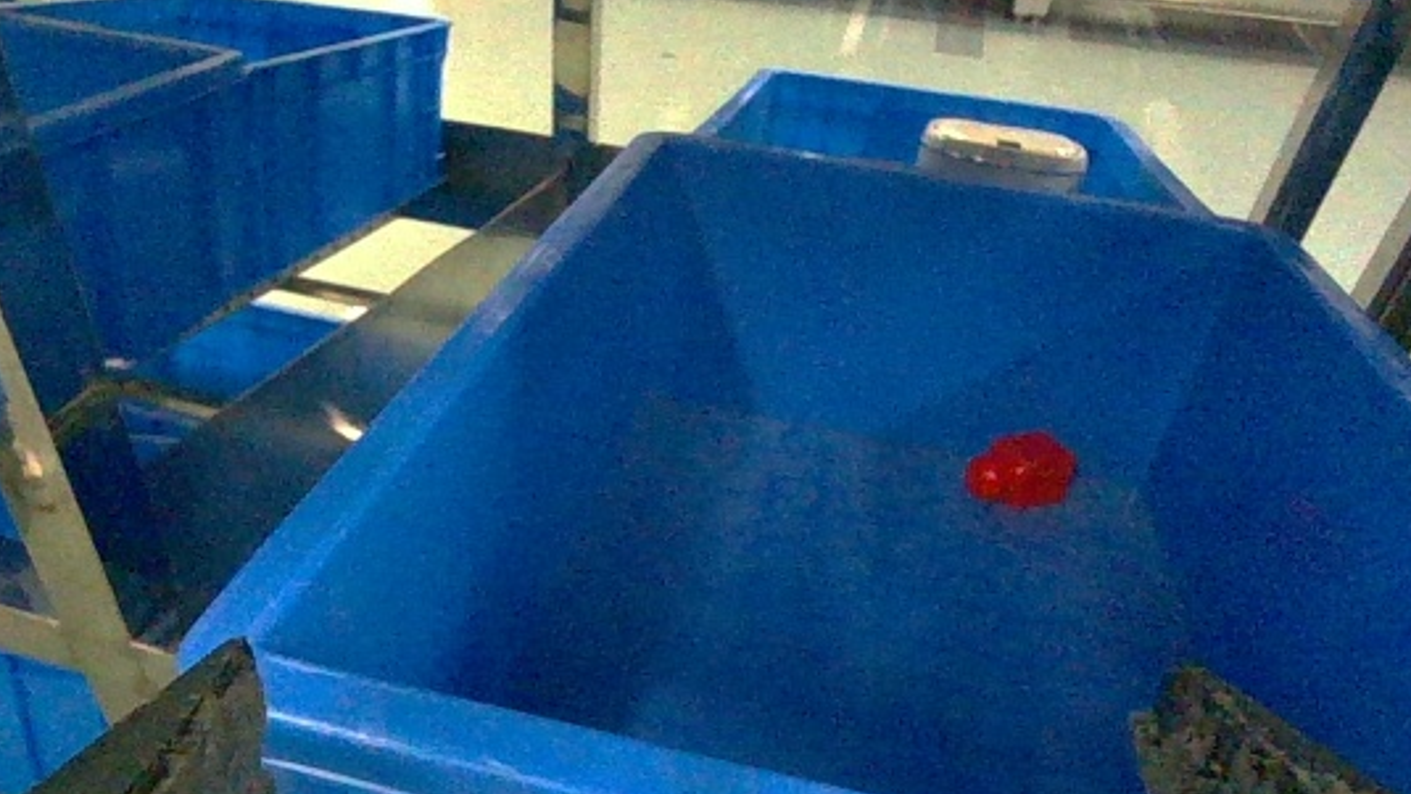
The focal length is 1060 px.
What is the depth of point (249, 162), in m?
0.762
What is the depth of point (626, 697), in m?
0.471
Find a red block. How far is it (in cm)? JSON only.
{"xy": [1021, 468], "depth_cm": 60.9}
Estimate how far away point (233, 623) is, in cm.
23.2
